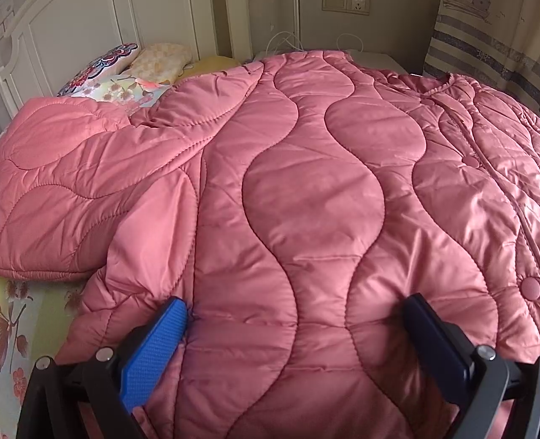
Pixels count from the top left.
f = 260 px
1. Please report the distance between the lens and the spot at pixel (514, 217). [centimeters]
The depth is 11.4 centimeters.
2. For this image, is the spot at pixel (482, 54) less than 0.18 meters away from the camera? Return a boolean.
false
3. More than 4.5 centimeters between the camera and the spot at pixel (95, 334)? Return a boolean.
true
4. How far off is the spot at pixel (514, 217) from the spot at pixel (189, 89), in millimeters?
Straight line: 293 millimeters.
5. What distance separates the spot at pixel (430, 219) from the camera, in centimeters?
It's roughly 12.6 centimeters from the lens.
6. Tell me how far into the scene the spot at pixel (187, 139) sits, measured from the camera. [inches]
Close to 7.1 inches.
